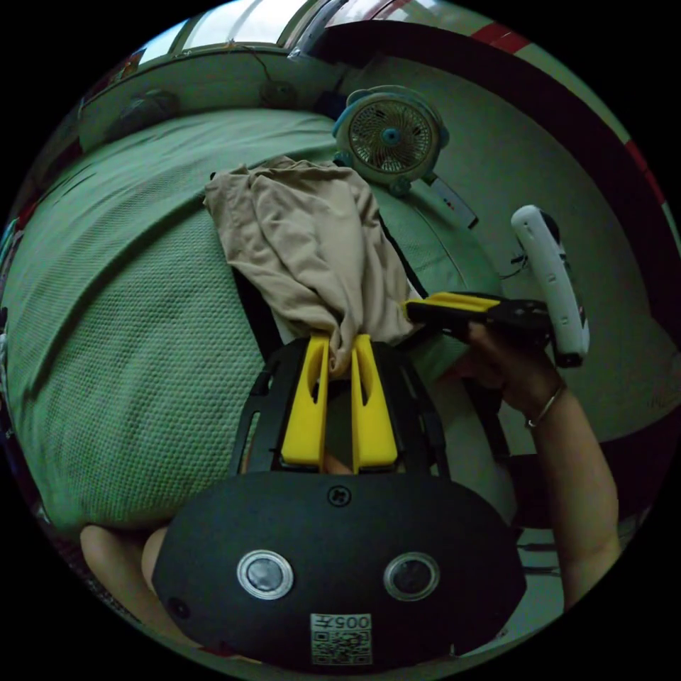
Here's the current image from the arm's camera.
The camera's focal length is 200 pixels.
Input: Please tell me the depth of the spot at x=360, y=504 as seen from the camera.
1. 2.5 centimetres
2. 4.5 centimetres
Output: 2
